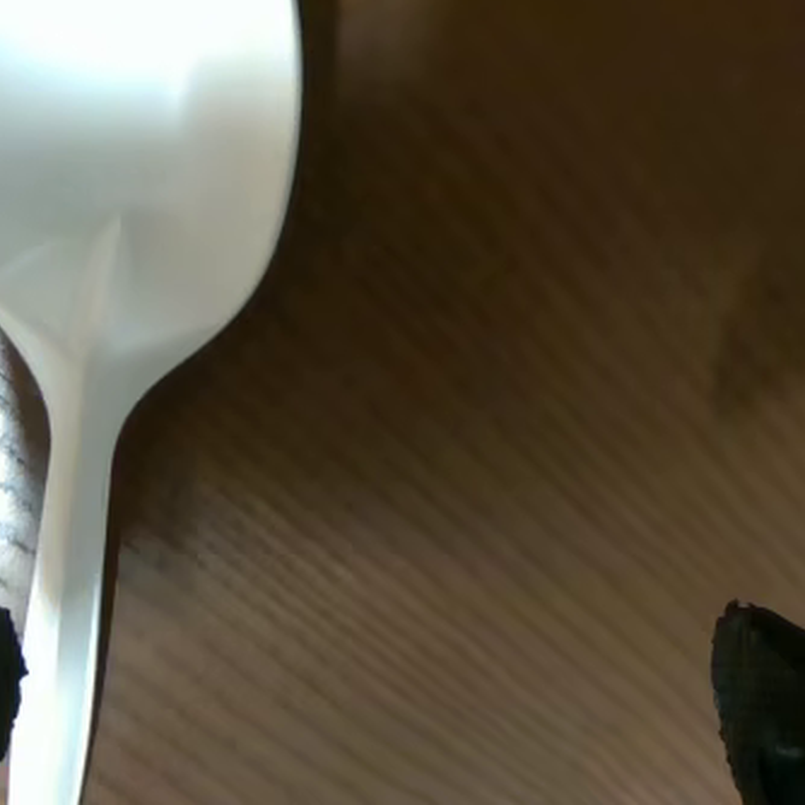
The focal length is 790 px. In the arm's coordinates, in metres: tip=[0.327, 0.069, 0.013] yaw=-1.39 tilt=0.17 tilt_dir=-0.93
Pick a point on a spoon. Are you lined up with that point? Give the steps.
Spoon: at (114, 78)
Going straight down, the gripper lands at: (327, 536)
Error right in the image ~ -0.024 m
Error up in the image ~ 0.064 m
Image right, in the arm's axes = (cos(yaw), sin(yaw)) = (cos(-1.39), sin(-1.39)) = (0.180, -0.984)
Image up, in the arm's axes = (-sin(yaw), cos(yaw)) = (0.984, 0.180)
Move = error right * image right + error up * image up = -0.024 * (0.180, -0.984) + 0.064 * (0.984, 0.180) = (0.059, 0.035) m
Target = tip + move = (0.327, 0.069) + (0.059, 0.035) = (0.386, 0.104) m
Distance to move = sqrt(0.059**2 + 0.035**2) = 0.069 m
Lined up (within 0.02 m)? 0.069 >= 0.02, so no
